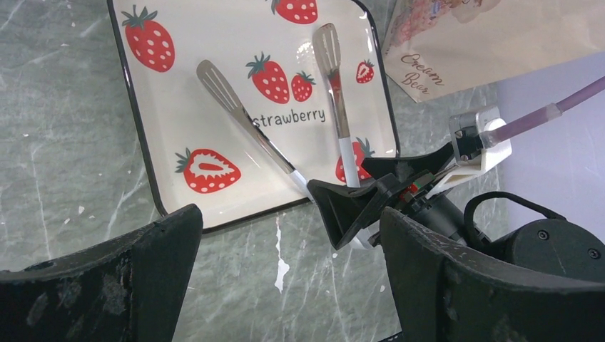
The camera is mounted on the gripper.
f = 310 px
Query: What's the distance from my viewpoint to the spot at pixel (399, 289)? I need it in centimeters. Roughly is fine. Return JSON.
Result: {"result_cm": 12}
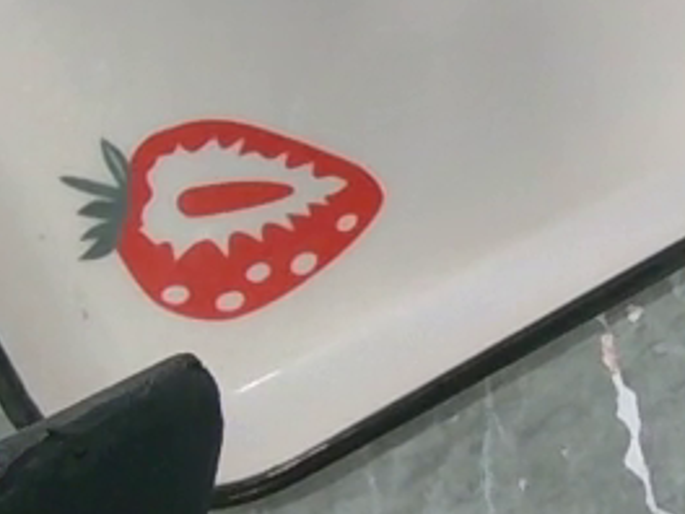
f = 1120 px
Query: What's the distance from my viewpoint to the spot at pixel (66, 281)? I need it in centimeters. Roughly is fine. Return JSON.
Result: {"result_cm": 27}
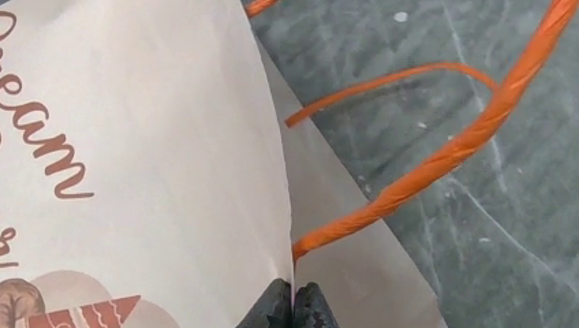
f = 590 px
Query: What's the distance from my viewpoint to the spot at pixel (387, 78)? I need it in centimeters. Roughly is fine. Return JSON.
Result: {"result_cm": 35}
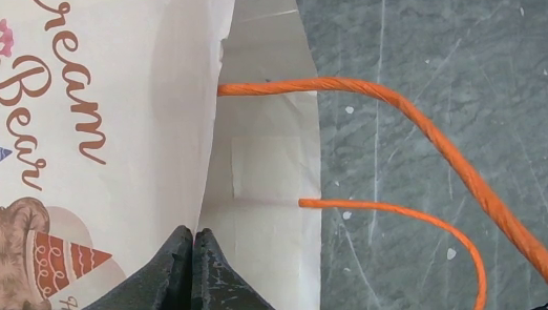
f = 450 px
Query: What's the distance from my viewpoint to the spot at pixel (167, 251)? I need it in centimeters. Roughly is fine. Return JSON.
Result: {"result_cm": 11}
